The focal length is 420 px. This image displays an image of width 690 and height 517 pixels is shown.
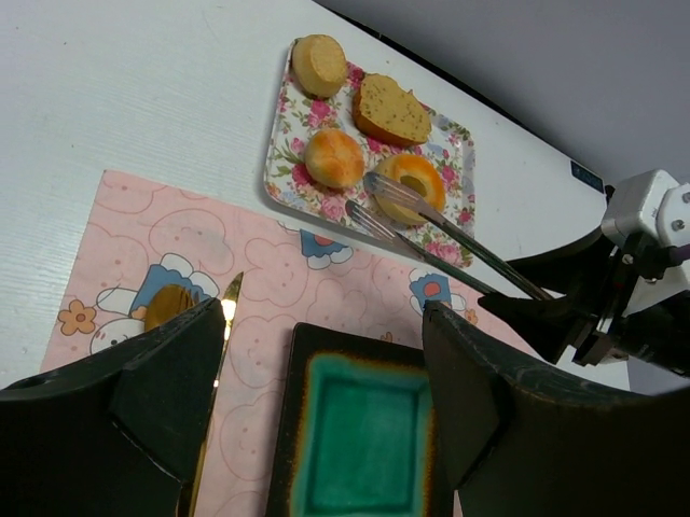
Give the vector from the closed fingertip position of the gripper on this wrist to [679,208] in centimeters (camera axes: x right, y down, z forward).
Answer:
(18.7, -4.5, 7.2)

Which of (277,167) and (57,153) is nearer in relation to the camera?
(57,153)

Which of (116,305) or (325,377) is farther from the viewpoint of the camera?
(325,377)

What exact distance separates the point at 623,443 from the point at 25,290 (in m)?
0.371

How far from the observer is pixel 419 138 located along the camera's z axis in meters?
0.531

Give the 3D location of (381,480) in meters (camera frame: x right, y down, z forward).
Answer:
(0.044, 0.216, 0.415)

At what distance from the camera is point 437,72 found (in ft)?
2.149

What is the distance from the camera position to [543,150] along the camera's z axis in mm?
739

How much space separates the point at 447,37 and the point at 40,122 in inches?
20.68

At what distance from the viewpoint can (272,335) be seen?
40.0 cm

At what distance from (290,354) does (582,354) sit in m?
0.237

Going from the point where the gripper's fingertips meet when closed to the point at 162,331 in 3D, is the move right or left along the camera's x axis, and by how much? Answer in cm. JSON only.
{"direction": "left", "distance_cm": 3.9}

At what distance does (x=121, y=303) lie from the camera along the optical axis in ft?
1.115

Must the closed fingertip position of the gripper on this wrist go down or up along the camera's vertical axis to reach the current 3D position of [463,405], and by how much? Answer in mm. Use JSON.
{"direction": "down", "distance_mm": 17}

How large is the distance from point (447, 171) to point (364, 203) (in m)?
0.159

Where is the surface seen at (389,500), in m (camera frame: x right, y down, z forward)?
(0.052, 0.235, 0.415)

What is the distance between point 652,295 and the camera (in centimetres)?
25.3

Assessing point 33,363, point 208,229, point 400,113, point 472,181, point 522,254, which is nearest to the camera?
point 33,363

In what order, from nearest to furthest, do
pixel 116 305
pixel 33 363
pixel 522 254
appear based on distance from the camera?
pixel 33 363
pixel 116 305
pixel 522 254

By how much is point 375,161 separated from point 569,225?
16.61 inches

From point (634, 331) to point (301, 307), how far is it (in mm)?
274

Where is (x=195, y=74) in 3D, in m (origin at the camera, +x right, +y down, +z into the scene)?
(-0.142, -0.188, 0.421)

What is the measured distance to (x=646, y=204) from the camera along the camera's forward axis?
22.1cm

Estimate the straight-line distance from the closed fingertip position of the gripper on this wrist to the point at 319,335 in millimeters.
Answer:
258

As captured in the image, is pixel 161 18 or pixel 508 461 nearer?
pixel 508 461

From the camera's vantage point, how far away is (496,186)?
0.640 metres

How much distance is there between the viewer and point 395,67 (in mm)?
580
